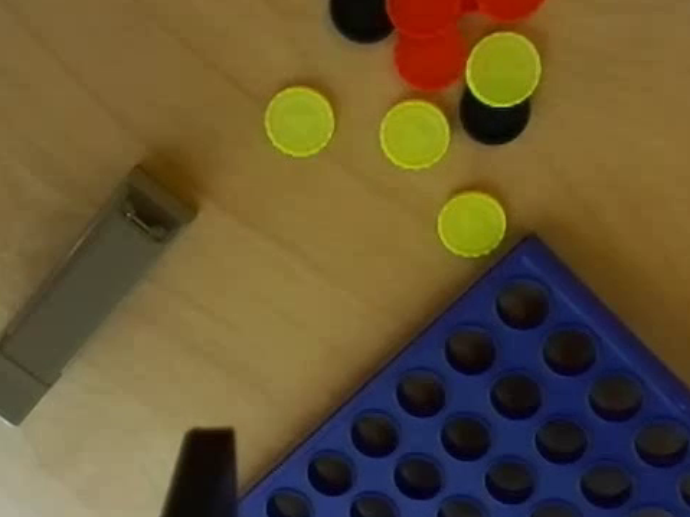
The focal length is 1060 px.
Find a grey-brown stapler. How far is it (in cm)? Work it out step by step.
Location: (84, 290)
Opposite edges: (49, 273), (107, 320)
Size in pixels = √((107 − 49)² + (320 − 273)²) = 75 px
Physical size ≈ 3.6 cm
Depth = focal length × physical size / size in pixels = 1060 × 3.6 / 75 = 50.9 cm
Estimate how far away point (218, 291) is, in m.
0.540
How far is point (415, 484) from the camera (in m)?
0.559
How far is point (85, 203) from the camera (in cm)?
53.0
